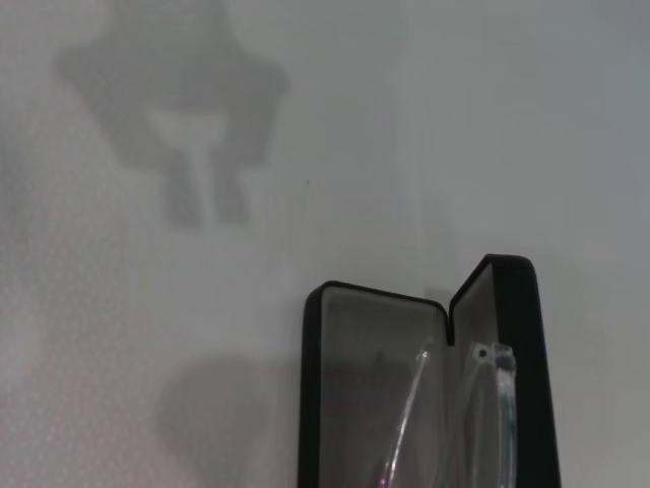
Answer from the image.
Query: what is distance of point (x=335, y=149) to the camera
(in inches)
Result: 11.4 in
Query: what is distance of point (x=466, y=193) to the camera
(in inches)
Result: 12.6 in
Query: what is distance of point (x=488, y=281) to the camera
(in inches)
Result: 8.4 in
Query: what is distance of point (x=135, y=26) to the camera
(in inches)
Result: 10.4 in
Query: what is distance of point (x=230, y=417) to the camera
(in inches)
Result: 8.8 in
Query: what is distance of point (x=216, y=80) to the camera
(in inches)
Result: 10.8 in
